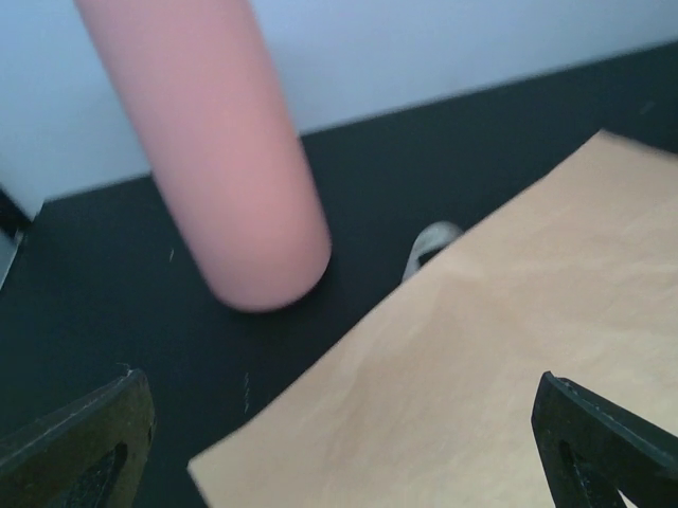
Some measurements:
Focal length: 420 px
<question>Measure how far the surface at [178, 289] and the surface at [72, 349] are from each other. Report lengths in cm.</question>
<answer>10.9 cm</answer>
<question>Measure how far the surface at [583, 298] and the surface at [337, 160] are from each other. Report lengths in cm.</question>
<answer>32.1 cm</answer>
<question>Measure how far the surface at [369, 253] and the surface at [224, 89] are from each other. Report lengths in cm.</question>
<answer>22.0 cm</answer>
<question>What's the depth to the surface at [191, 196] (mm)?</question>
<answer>288 mm</answer>
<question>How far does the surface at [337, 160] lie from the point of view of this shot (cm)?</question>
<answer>53.1 cm</answer>
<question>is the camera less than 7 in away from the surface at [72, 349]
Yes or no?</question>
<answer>No</answer>
